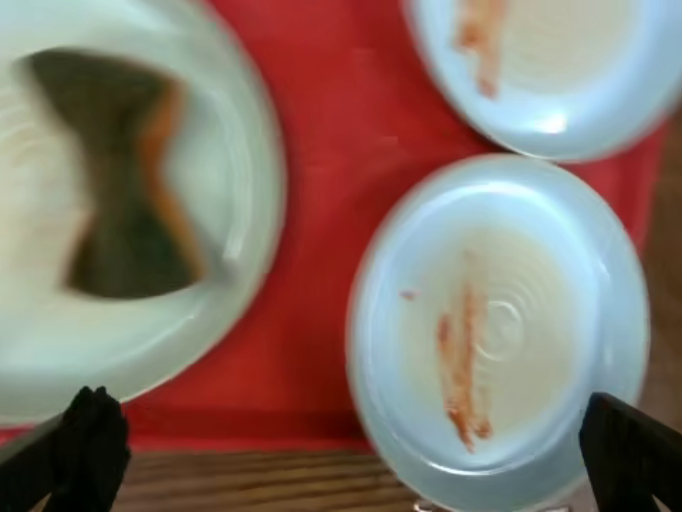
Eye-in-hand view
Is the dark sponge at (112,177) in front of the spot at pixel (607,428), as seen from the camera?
no
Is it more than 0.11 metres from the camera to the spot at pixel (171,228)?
yes
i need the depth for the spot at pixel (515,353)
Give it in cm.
about 25.5 centimetres
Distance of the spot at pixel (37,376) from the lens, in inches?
about 7.6 inches
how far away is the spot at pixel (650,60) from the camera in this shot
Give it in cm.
about 25.5 centimetres
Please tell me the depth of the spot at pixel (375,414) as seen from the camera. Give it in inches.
about 8.8 inches
